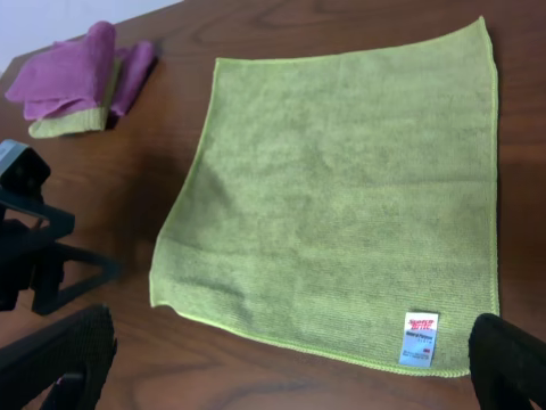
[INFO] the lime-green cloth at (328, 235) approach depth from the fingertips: 20.2 centimetres
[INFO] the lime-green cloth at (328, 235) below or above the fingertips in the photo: above
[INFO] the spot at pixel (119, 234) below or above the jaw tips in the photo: above
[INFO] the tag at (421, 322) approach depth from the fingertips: 12.5 centimetres
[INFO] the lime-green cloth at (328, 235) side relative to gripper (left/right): right
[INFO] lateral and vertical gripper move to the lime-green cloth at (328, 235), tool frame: right by 3.1 centimetres / down by 8.3 centimetres
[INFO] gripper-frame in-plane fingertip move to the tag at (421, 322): right by 9.0 centimetres / down by 10.9 centimetres
